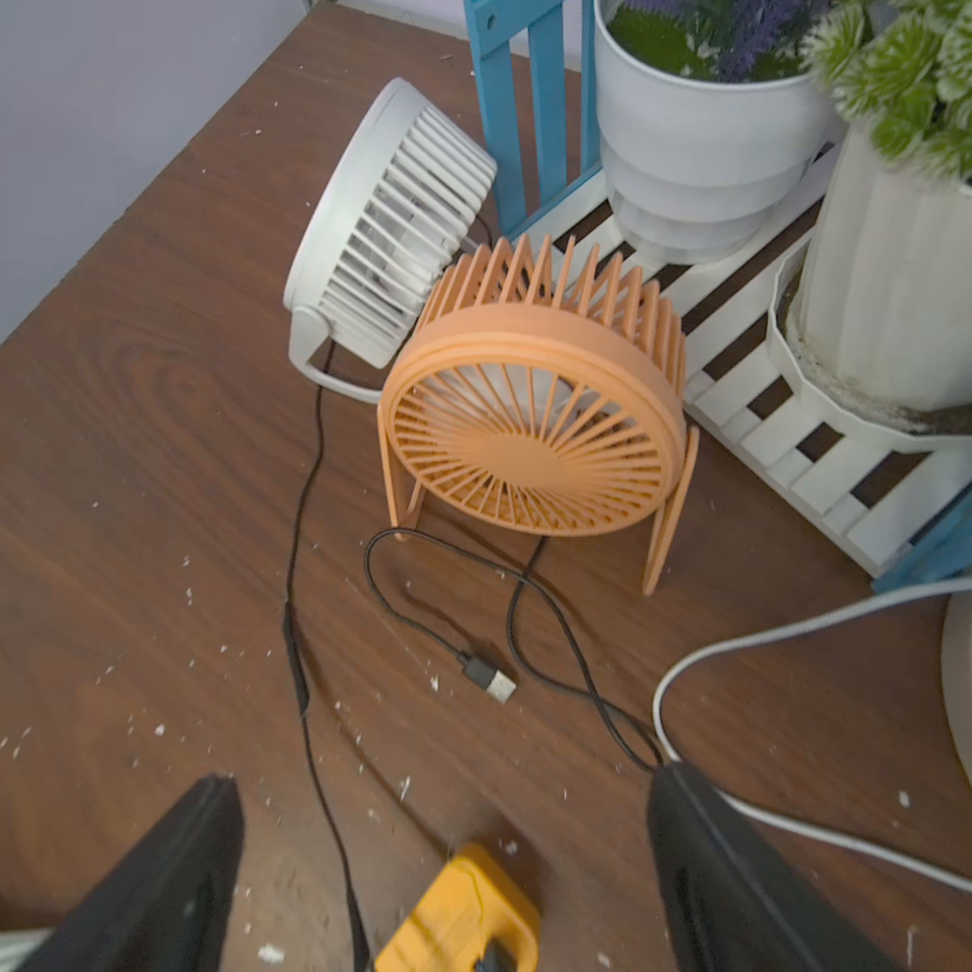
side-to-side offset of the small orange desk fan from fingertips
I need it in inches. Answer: right by 1.7 inches
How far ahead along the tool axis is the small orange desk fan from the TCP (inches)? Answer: 5.7 inches
